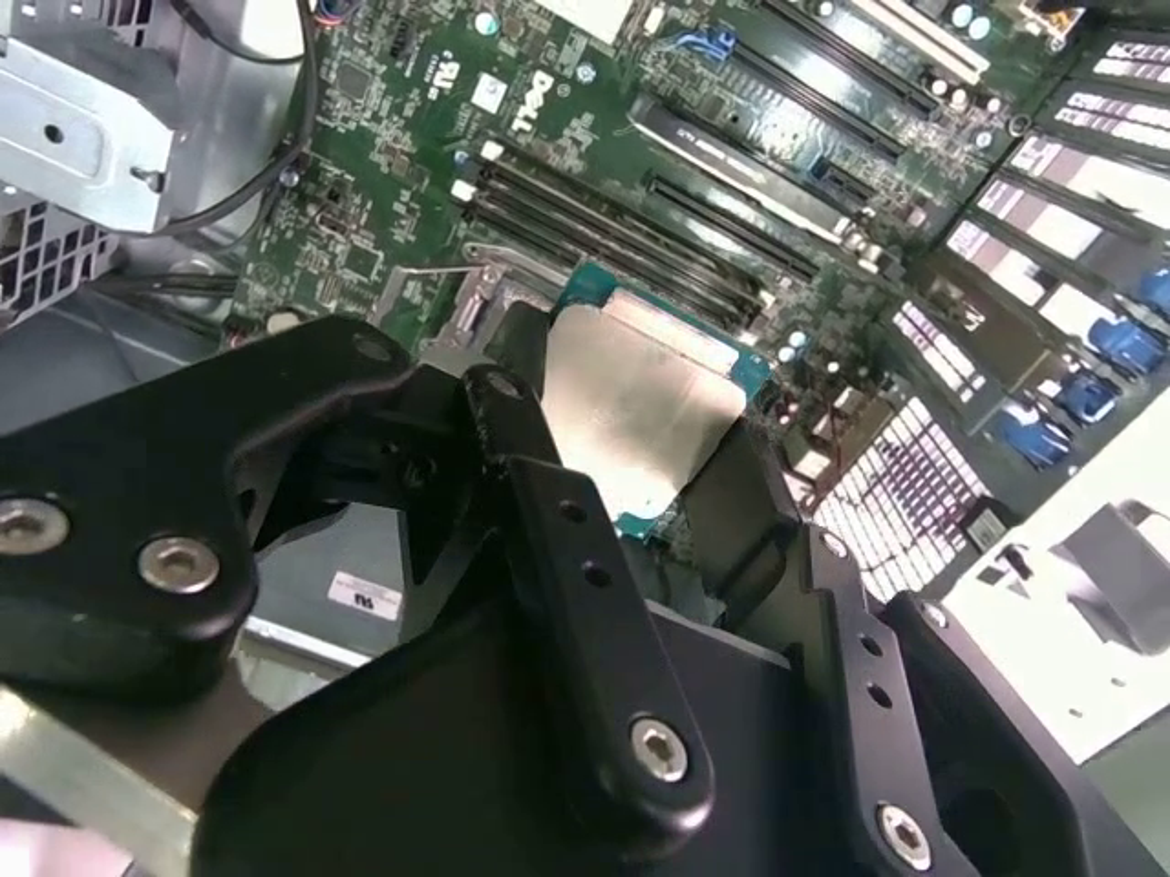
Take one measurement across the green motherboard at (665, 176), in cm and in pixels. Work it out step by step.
True span ≈ 30.6 cm
Opposite edges: (302, 167), (980, 184)
Apparent span = sqrt((980 - 302)^2 + (184 - 167)^2) = 678 px
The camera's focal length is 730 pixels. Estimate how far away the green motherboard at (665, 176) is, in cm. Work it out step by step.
Depth = focal length * true span / apparent span = 730 * 30.6 / 678 = 32.9 cm
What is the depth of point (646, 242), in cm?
33.8
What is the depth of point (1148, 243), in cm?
23.3
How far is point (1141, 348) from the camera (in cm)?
22.6
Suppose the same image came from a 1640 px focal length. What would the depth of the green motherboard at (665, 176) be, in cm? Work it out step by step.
Depth = focal length * true span / apparent span = 1640 * 30.6 / 678 = 74.0 cm
